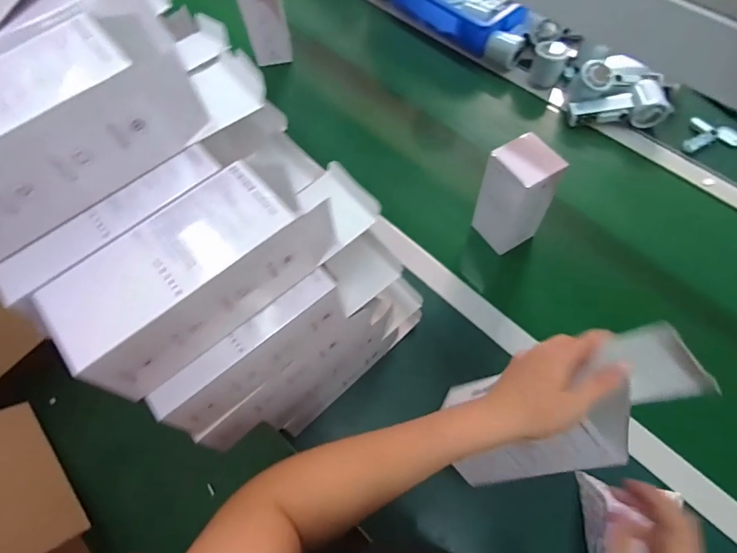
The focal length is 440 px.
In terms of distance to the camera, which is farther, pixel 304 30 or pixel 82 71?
pixel 304 30

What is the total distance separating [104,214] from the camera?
0.307 metres

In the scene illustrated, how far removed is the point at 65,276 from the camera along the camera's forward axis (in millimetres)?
288

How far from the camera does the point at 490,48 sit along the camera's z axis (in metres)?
0.859

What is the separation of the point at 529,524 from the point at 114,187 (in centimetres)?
65.3

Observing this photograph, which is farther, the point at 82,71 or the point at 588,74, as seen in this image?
the point at 588,74

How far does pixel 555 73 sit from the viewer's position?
0.821m

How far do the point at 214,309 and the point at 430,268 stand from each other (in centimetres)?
42.2

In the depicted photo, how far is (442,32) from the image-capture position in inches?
36.74

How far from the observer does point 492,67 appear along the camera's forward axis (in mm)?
897

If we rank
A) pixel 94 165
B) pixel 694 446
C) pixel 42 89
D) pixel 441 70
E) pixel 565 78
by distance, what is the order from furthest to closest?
pixel 441 70, pixel 565 78, pixel 694 446, pixel 94 165, pixel 42 89

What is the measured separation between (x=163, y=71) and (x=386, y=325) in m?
0.362

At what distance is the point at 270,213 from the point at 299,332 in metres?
0.114

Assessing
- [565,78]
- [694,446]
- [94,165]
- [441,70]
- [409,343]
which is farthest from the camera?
[441,70]

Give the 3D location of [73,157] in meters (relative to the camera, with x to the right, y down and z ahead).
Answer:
(-0.185, -0.075, 0.276)

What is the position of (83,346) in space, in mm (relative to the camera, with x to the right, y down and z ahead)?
(-171, 42, 263)

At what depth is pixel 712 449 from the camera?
69.2 cm

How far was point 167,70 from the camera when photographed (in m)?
0.287

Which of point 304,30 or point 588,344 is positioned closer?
point 588,344

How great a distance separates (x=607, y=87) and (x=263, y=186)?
0.728 metres

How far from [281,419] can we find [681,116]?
863 mm

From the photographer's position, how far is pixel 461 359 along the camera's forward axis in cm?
59.1

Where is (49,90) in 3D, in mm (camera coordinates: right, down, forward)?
(-188, -110, 259)
